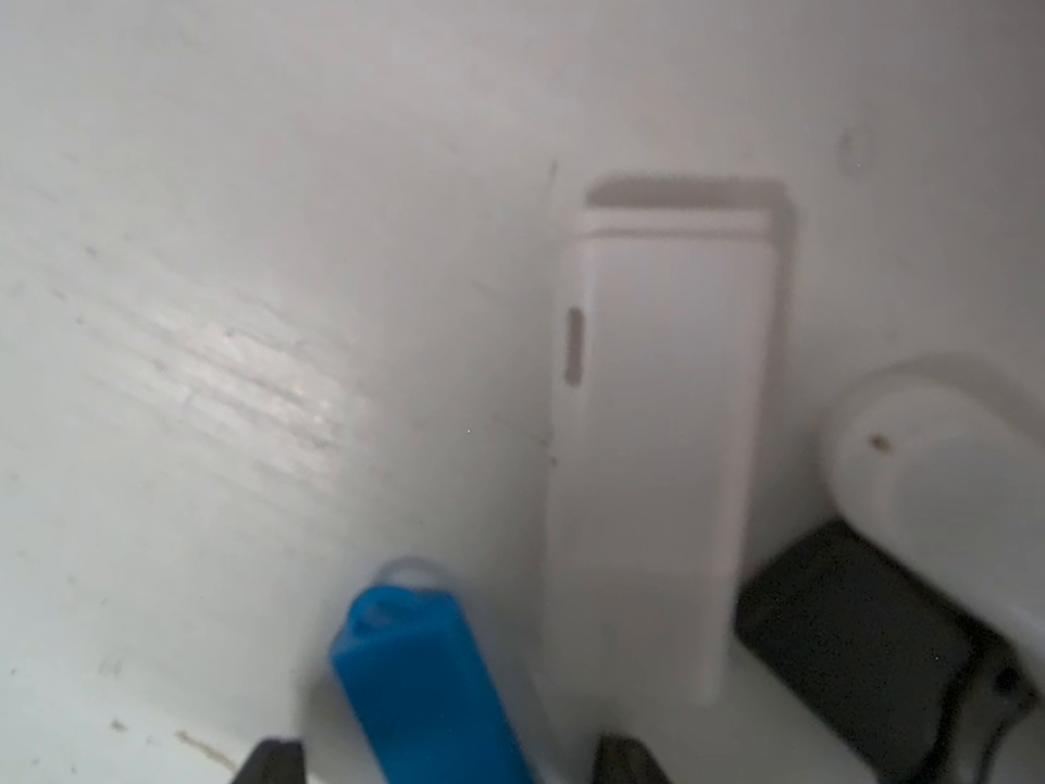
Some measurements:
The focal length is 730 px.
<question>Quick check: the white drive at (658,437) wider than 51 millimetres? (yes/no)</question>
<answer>no</answer>
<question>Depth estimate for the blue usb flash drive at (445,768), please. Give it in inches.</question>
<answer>In this image, the depth of the blue usb flash drive at (445,768) is roughly 3.4 inches.</answer>
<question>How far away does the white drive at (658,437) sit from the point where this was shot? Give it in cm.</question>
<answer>Looking through the camera, the white drive at (658,437) is about 7.8 centimetres away.</answer>
